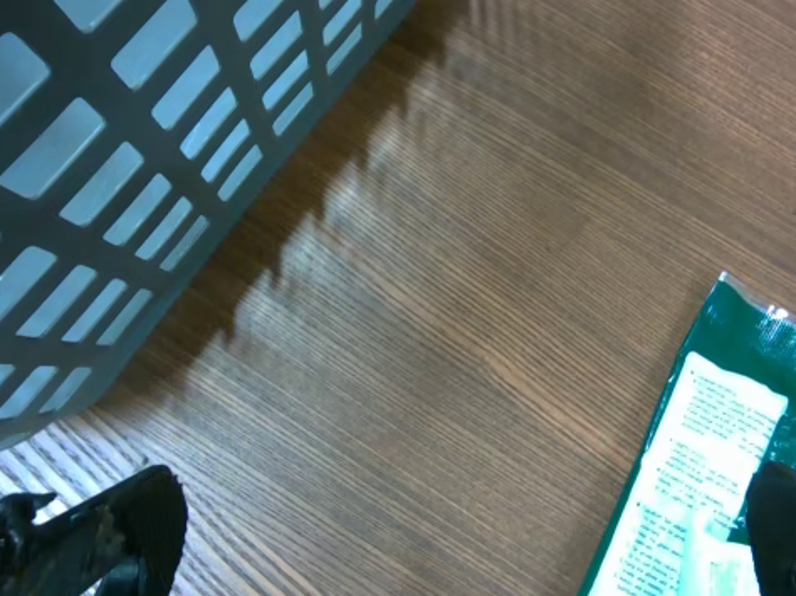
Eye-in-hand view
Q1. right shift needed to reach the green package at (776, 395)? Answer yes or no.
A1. Yes.

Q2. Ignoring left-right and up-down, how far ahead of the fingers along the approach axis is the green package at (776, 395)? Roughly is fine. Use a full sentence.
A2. In the pointing direction, the distance still to close between the jaws and the green package at (776, 395) is 0.15 m.

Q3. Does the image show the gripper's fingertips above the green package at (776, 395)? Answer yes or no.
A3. No.

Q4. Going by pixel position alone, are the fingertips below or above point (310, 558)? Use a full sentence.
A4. The fingertips appear above point (310, 558) in the image.

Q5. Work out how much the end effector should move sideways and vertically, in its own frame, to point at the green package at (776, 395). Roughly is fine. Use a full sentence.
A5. The sideways and vertical offset from the gripper's axis to the green package at (776, 395) is 0.15 m to the right and 0.08 m down.

